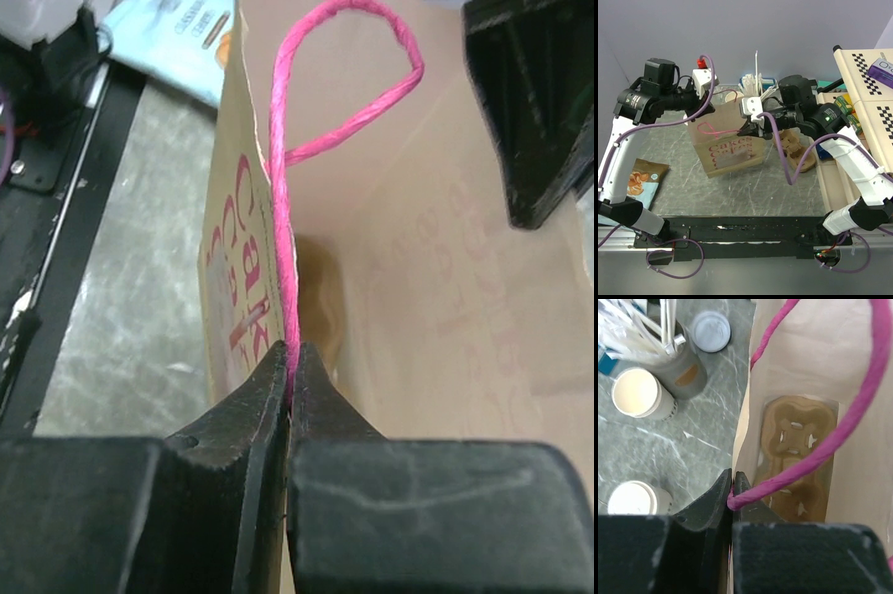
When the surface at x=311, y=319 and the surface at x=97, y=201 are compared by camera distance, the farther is the surface at x=97, y=201.
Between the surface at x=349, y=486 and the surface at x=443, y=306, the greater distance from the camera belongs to the surface at x=443, y=306.
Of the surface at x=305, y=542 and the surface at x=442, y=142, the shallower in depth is the surface at x=305, y=542.
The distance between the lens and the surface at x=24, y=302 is 47.8 centimetres.
